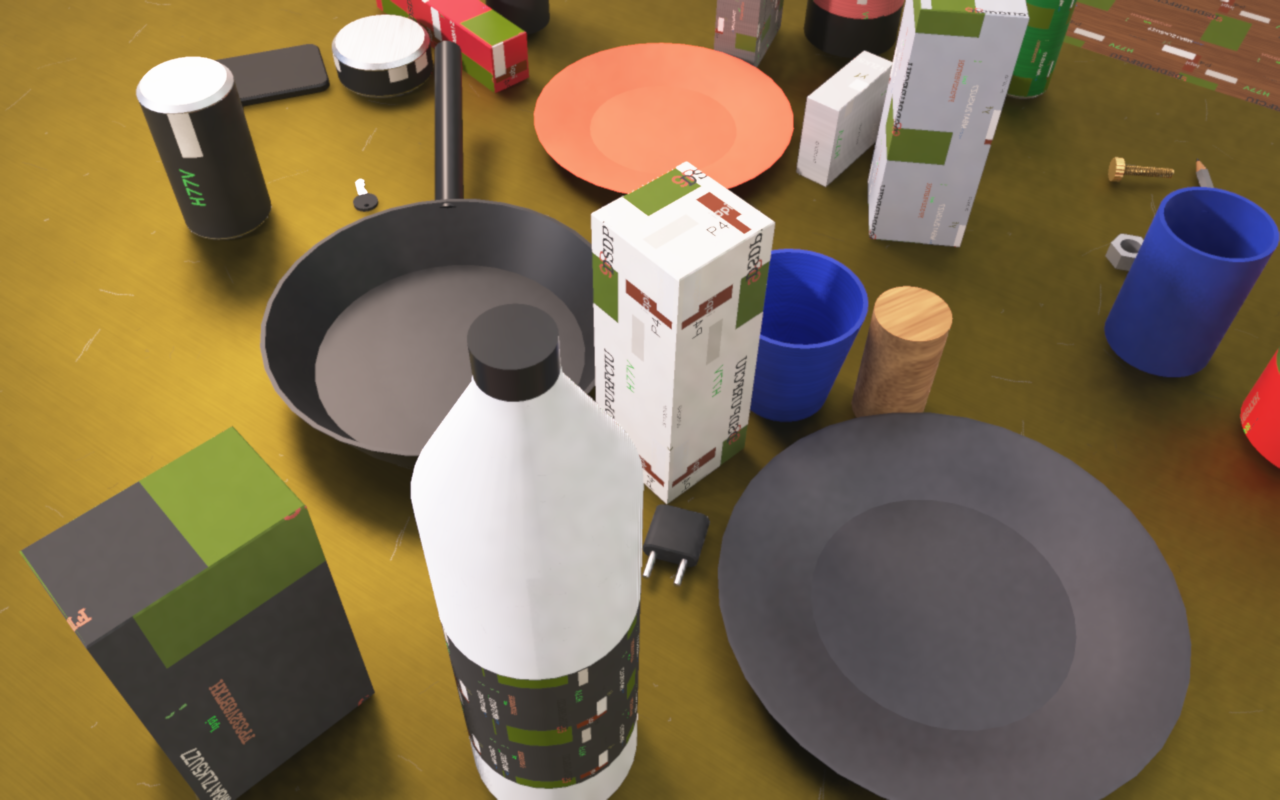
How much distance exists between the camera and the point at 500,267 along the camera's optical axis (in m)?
0.834

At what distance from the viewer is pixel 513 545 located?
0.391 m

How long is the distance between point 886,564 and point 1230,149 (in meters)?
0.549

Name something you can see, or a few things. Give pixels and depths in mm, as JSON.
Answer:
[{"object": "bottle", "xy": [536, 565], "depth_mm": 395}, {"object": "box", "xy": [679, 321], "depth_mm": 579}]

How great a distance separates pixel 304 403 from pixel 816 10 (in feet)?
1.979

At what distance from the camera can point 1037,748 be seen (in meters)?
0.590

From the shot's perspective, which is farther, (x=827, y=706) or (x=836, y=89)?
(x=836, y=89)

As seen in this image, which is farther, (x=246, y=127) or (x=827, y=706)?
(x=246, y=127)

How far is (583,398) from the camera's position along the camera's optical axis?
399 millimetres

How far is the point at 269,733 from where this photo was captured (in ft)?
1.848

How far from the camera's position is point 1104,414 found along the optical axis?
75.5cm

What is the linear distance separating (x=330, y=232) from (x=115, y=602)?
0.468m

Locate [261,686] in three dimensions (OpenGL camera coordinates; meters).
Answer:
(-0.181, -0.137, -0.534)

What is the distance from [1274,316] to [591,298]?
0.501m

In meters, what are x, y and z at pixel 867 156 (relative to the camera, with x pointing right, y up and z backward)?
(0.191, 0.204, -0.937)

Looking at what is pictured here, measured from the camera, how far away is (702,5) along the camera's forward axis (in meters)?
1.090

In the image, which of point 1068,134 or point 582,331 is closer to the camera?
point 582,331

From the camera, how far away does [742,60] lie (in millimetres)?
1006
